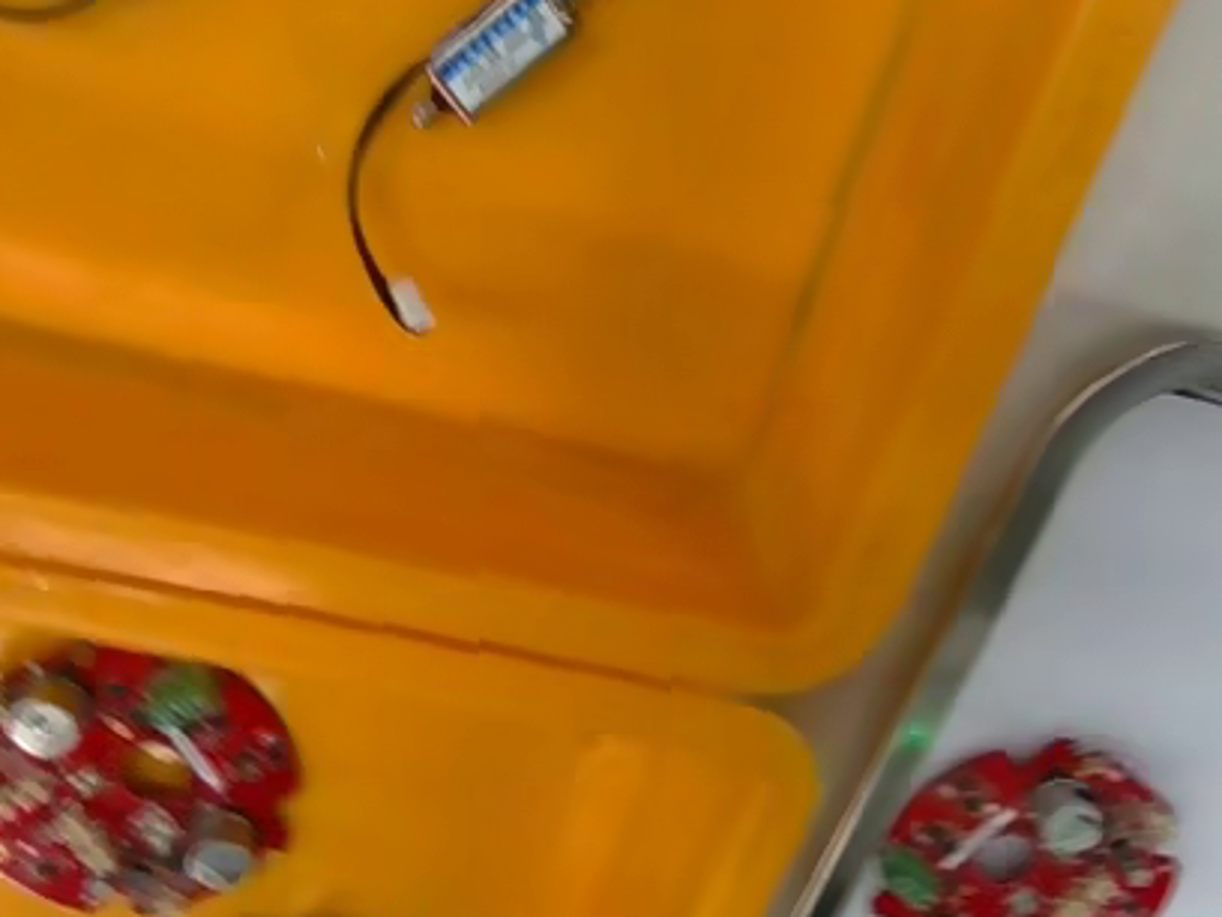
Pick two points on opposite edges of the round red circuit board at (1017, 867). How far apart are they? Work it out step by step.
Actual size ≈ 8.8 cm
Edge pixels: (879, 889), (1163, 844)
Apparent size = sqrt((1163 - 879)^2 + (889 - 844)^2) = 288 px
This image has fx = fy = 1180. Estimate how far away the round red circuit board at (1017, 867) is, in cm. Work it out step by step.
Distance from the camera = focal length * actual size / apparent size = 1180 * 8.8 / 288 = 36.1 cm
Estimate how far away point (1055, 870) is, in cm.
36.3
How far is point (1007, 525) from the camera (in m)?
0.28
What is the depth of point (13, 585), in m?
0.23
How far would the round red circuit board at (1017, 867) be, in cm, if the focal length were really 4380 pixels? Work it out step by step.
Distance from the camera = focal length * actual size / apparent size = 4380 * 8.8 / 288 = 133.8 cm
